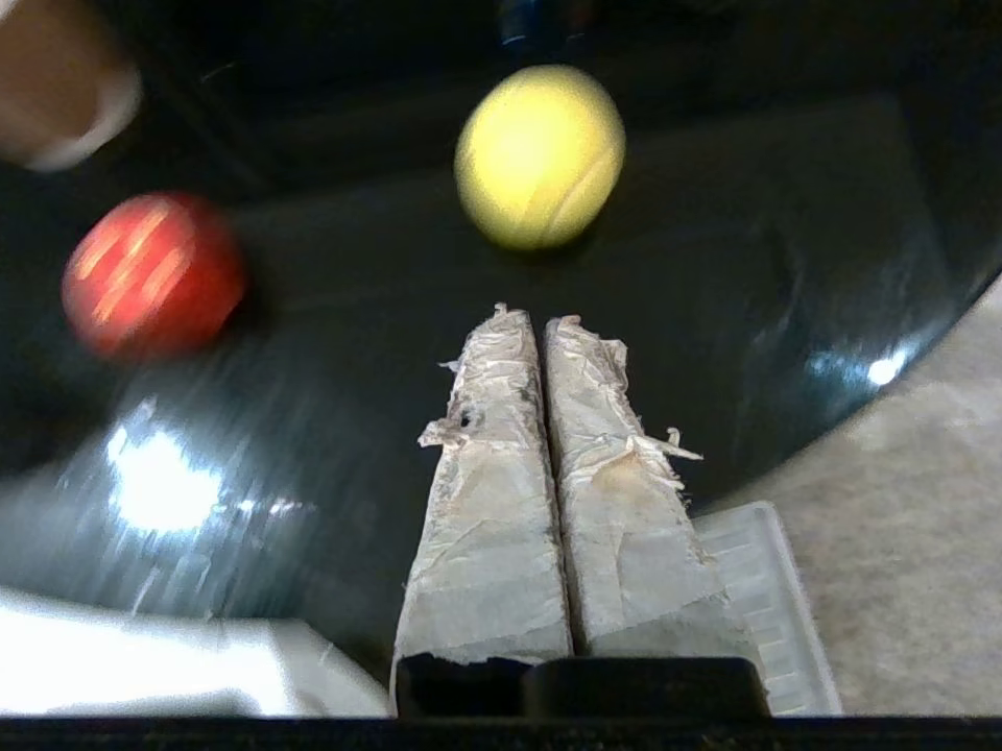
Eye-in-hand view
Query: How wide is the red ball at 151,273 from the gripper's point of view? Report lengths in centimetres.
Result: 9.7
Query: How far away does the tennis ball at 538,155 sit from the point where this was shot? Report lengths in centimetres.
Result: 27.2
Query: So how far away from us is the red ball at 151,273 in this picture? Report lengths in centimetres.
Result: 28.4
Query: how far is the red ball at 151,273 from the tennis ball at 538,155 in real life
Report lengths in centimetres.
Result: 16.9
